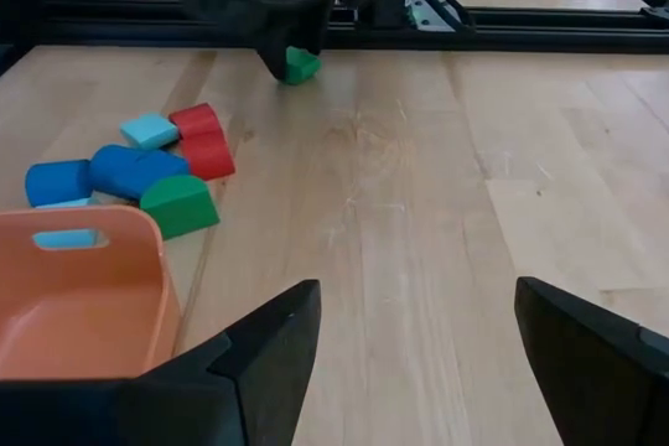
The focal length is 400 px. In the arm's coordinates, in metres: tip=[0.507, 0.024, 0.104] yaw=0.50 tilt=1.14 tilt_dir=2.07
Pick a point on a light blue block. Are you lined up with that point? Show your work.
Light blue block: at (77, 237)
Going straight down, the gripper lands at: (402, 425)
Offset right in the image ≈ -0.157 m
Offset up in the image ≈ 0.067 m
Image right, in the arm's axes = (cos(yaw), sin(yaw)) = (cos(0.50), sin(0.50)) = (0.878, 0.479)
Image up, in the arm's axes = (-sin(yaw), cos(yaw)) = (-0.479, 0.878)
Move = offset right * image right + offset up * image up = -0.157 * (0.878, 0.479) + 0.067 * (-0.479, 0.878) = (-0.170, -0.016) m
Goal = tip + move = (0.507, 0.024) + (-0.170, -0.016) = (0.337, 0.008) m
Length of the move = sqrt((-0.170)^2 + (-0.016)^2) = 0.171 m
Lined up (within 0.02 m)? 0.171 >= 0.02, so no
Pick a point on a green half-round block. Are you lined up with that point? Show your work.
Green half-round block: at (176, 202)
Going straight down, the gripper lands at: (402, 425)
Offset right in the image ≈ -0.129 m
Offset up in the image ≈ 0.109 m
Image right, in the arm's axes = (cos(yaw), sin(yaw)) = (cos(0.50), sin(0.50)) = (0.878, 0.479)
Image up, in the arm's axes = (-sin(yaw), cos(yaw)) = (-0.479, 0.878)
Move = offset right * image right + offset up * image up = -0.129 * (0.878, 0.479) + 0.109 * (-0.479, 0.878) = (-0.165, 0.034) m
Goal = tip + move = (0.507, 0.024) + (-0.165, 0.034) = (0.342, 0.058) m
Length of the move = sqrt((-0.165)^2 + 0.034^2) = 0.168 m
Lined up (within 0.02 m)? 0.168 >= 0.02, so no
